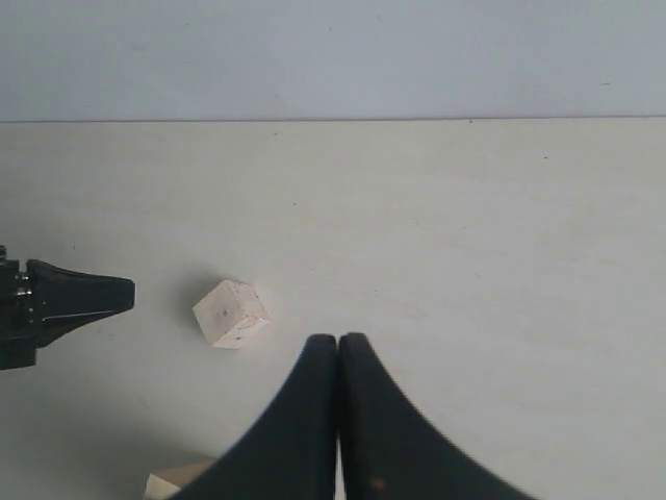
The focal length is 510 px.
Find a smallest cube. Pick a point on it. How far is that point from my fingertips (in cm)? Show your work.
Where the fingertips would meet: pixel (338, 373), depth ≈ 12.0 cm
Smallest cube: pixel (230, 315), depth ≈ 44.1 cm
Ahead = object depth − fingertip depth = 44.1 − 12.0 = 32.1 cm
Right of the fingertips ≈ -8.8 cm
Down from the fingertips ≈ 4.0 cm
Distance = √(ahead² + right² + down²) = √(32.1² + (-8.8)² + 4.0²) = 33.5 cm
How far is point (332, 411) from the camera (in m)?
0.089
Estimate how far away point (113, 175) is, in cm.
57.5
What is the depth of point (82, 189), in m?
0.591
